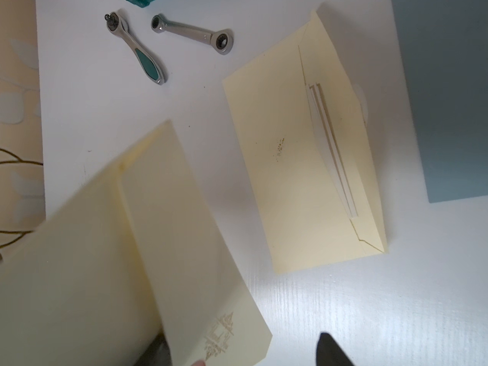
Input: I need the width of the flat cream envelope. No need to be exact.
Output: 13 cm.
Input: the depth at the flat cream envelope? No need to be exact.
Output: 27 cm.
